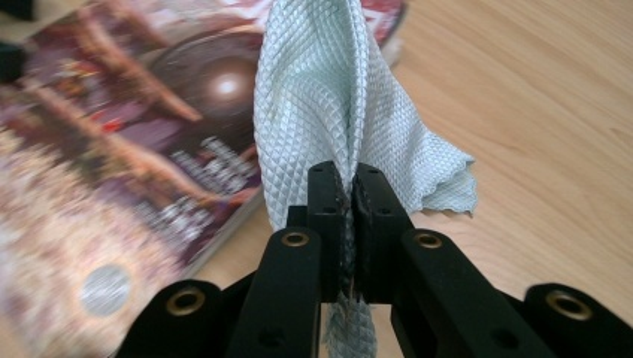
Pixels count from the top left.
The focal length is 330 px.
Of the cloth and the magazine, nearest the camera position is the cloth.
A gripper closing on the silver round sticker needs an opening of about 23 millimeters.
